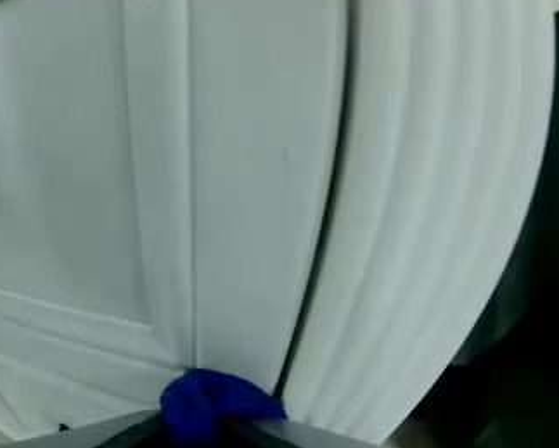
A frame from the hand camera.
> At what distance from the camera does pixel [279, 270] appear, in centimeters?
6.9
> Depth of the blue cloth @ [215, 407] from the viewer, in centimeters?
8.1
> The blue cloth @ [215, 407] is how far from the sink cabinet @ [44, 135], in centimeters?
11.4
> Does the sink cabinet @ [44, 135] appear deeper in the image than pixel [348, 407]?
no
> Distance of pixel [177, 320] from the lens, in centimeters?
7.6
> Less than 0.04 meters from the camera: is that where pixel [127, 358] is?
no
